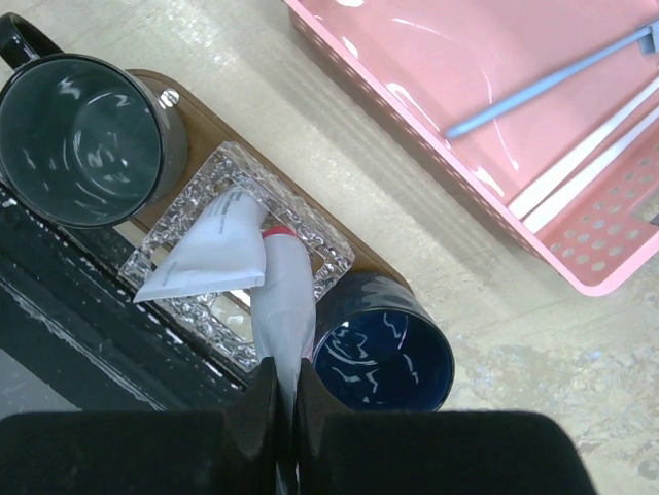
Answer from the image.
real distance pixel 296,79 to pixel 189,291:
8.9 inches
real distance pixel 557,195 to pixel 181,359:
13.4 inches
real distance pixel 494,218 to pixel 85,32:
13.5 inches
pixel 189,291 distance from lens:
6.3 inches
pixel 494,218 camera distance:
14.6 inches
